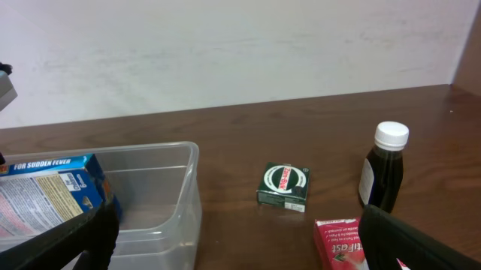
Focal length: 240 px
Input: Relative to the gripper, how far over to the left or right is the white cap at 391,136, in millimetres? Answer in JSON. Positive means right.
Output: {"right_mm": 156}
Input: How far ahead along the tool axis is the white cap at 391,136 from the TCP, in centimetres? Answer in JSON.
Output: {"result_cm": 15.4}
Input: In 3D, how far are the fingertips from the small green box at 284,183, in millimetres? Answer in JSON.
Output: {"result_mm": 236}
